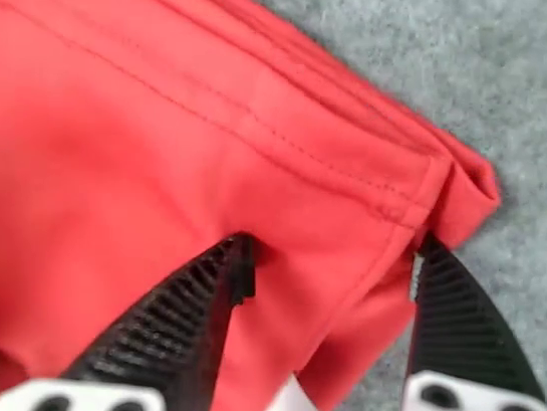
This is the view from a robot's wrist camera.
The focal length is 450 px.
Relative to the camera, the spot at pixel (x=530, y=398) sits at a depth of 7.6 centimeters.
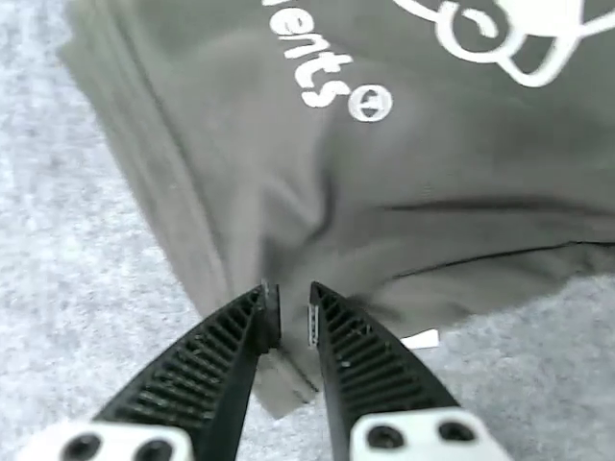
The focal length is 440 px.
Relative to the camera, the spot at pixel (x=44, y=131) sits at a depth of 17.3 centimeters.
